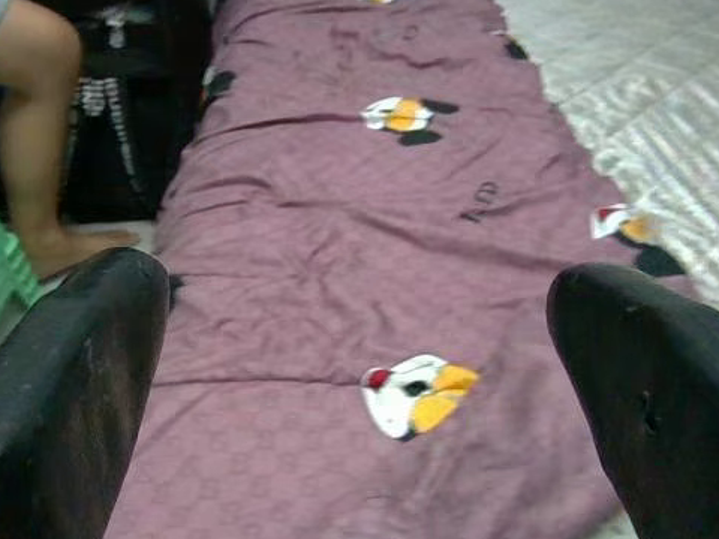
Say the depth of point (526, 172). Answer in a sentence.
It's roughly 69.0 centimeters from the lens.
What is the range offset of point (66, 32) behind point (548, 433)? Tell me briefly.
Just about 48.5 centimeters.
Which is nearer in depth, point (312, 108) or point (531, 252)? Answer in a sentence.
Point (531, 252) is closer.
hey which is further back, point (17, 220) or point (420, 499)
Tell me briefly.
Point (17, 220), I'd say.
